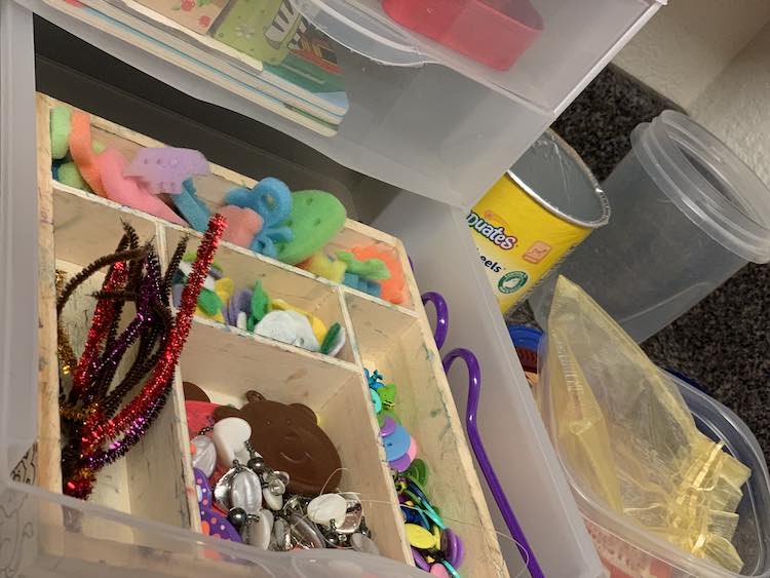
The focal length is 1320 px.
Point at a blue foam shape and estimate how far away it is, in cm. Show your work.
Position in the image: (269, 212)
Endpoints: (258, 183), (277, 256)
Size in pixels = √((277 - 258)² + (256 - 183)²) = 75 px
True size ≈ 4.5 cm
Distance from the camera = focal length · true size / size in pixels = 1320 · 4.5 / 75 = 79.2 cm
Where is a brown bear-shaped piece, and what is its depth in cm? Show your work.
Position in the image: (290, 442)
Endpoints: (246, 403), (338, 485)
Size in pixels = √((338 - 246)² + (485 - 403)²) = 123 px
True size ≈ 6.9 cm
Distance from the camera = focal length · true size / size in pixels = 1320 · 6.9 / 123 = 74.0 cm
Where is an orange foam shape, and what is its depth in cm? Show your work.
Position in the image: (84, 151)
Endpoints: (74, 110), (99, 195)
Size in pixels = √((99 - 74)² + (195 - 110)²) = 89 px
True size ≈ 4.8 cm
Distance from the camera = focal length · true size / size in pixels = 1320 · 4.8 / 89 = 71.2 cm
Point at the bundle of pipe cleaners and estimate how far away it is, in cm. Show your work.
Position in the image: (108, 346)
Endpoints: (69, 494), (215, 215)
Size in pixels = √((215 - 69)² + (494 - 215)²) = 315 px
True size ≈ 15.9 cm
Distance from the camera = focal length · true size / size in pixels = 1320 · 15.9 / 315 = 66.6 cm
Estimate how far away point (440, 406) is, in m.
0.792
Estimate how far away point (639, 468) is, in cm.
86.9
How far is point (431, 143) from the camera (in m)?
0.842
